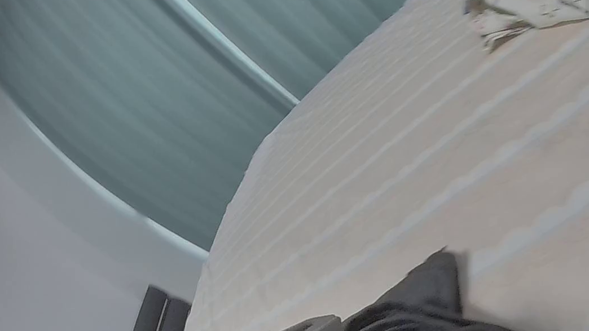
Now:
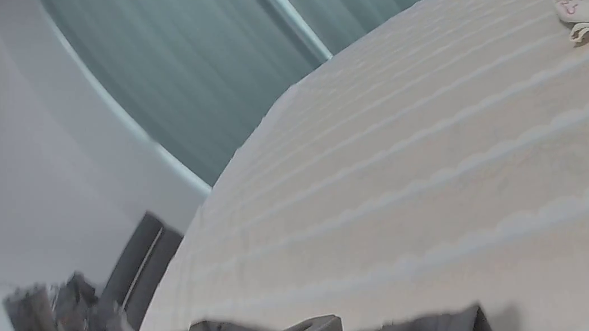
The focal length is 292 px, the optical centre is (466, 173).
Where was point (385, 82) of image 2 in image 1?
[351, 114]
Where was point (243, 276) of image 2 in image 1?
[264, 296]
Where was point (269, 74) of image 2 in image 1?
[243, 130]
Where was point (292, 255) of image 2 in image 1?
[303, 263]
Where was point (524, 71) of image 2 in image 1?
[454, 81]
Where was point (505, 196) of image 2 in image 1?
[447, 171]
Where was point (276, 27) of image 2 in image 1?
[242, 84]
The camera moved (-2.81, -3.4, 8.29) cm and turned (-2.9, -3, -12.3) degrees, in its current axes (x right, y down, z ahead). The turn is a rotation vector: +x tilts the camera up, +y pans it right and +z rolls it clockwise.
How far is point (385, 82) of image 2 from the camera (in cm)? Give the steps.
Same point in image 1: (351, 114)
Lens distortion: small
Without the rotation = (351, 114) rotated by (2.9, 3, 12.3) degrees = (383, 78)
Disparity in y = 78 − 82 = -4 px, too small to triangulate
Depth ≈ 50.4 cm
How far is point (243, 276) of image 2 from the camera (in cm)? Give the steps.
Same point in image 1: (264, 296)
Lens distortion: too large to triangulate
Depth ≈ 31.5 cm
